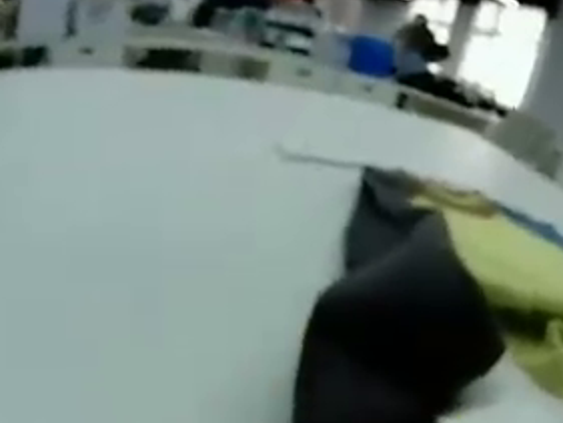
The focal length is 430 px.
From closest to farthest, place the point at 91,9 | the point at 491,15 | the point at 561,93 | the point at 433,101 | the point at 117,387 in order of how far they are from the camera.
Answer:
the point at 117,387, the point at 91,9, the point at 433,101, the point at 561,93, the point at 491,15

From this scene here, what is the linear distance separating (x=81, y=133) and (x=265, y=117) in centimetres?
28.0

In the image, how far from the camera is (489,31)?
483.4 centimetres

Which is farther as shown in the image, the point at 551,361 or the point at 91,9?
the point at 91,9

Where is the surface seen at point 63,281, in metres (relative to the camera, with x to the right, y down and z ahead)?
(-0.109, 0.031, 0.191)

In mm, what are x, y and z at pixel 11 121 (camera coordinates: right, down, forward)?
(-324, -129, 440)

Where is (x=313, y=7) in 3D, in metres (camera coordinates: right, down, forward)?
(0.459, -3.005, 5.689)

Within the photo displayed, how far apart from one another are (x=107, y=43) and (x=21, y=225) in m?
1.991

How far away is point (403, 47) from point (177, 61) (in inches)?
93.37

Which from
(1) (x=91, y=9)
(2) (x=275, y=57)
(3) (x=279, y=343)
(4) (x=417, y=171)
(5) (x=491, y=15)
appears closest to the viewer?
(3) (x=279, y=343)

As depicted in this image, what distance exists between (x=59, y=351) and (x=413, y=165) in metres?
0.499

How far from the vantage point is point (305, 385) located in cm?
12.6

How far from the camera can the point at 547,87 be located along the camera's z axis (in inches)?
144.48

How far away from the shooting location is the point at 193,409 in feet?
0.460

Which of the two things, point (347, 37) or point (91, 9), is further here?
point (347, 37)

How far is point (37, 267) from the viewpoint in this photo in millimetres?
198

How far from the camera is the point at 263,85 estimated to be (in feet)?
3.171

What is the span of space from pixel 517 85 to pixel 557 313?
5.169 m

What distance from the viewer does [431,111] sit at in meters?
2.756

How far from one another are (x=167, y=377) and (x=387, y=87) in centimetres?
247.6

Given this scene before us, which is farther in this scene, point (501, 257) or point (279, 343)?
point (501, 257)

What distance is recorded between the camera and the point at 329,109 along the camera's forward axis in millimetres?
826

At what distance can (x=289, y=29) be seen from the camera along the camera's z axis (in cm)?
541.9
